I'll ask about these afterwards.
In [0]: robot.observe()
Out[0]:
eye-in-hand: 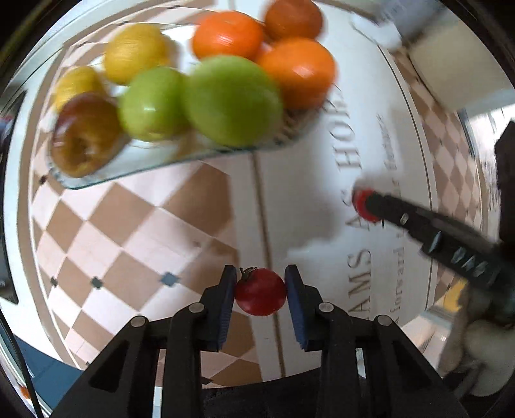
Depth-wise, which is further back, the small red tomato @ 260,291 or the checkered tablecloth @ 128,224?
checkered tablecloth
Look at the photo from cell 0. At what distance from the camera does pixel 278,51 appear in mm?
100
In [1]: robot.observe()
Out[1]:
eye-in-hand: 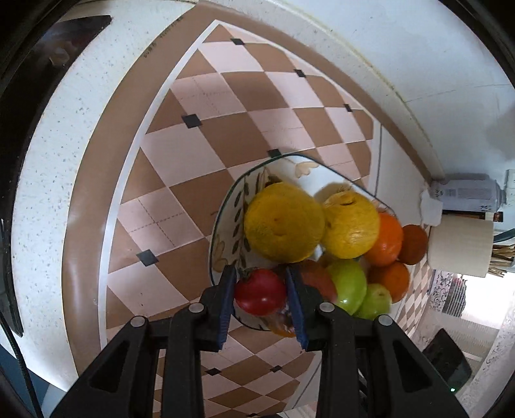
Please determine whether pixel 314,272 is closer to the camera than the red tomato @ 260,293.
no
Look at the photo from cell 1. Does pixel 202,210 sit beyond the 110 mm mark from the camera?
yes
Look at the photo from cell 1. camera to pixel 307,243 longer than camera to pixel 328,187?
no
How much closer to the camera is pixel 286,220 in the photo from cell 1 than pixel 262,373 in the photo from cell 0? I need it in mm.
41
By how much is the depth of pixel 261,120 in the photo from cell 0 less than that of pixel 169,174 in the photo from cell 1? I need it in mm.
42
